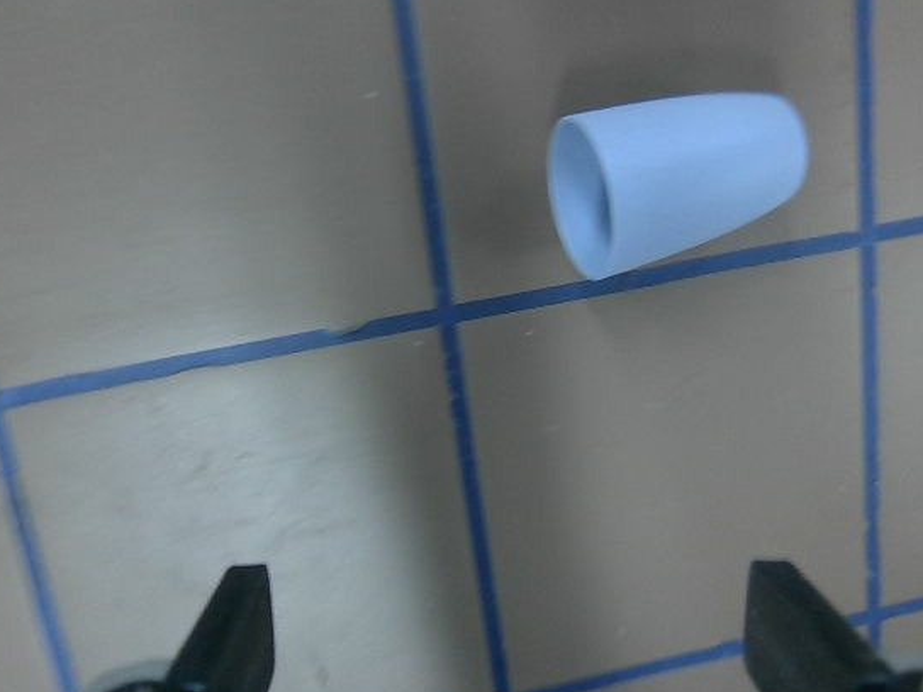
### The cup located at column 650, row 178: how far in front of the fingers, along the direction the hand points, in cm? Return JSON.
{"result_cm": 21.6}

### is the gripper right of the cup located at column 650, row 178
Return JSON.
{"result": false}

